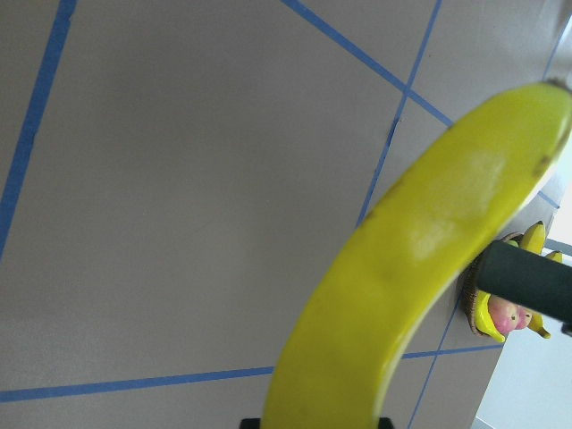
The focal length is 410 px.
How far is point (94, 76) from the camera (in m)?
0.306
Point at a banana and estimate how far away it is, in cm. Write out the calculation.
Position in the image: (450, 205)
Edges: (362, 224), (449, 283)
Apparent size = √((449 − 362)² + (283 − 224)²) = 105 px
True size ≈ 3.1 cm
Depth = focal length × true size / apparent size = 410 × 3.1 / 105 = 12.1 cm
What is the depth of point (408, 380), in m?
0.806
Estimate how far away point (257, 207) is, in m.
0.442
